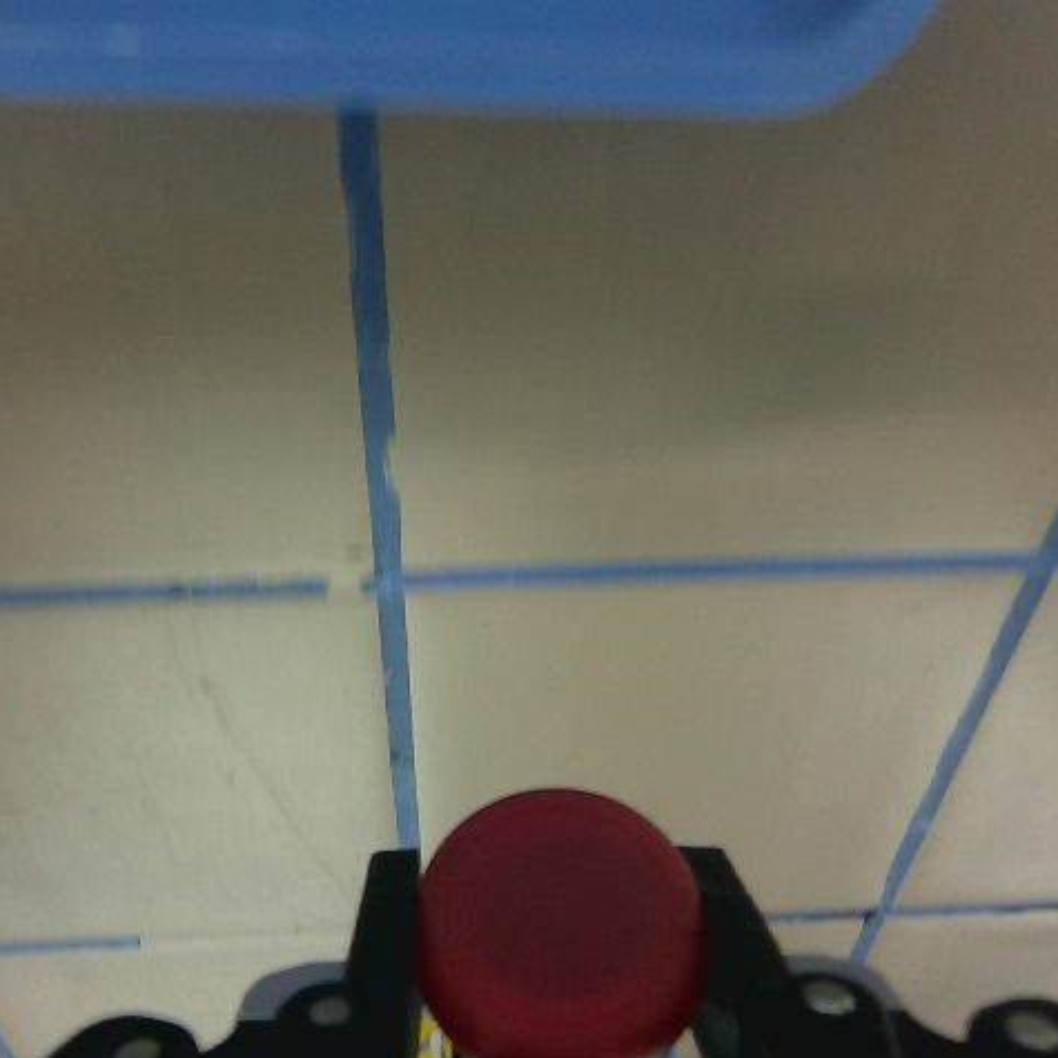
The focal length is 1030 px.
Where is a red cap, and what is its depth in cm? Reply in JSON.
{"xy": [560, 907], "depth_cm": 12.7}
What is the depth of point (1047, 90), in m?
0.269
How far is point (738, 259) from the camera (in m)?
0.296
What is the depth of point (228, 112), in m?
0.264
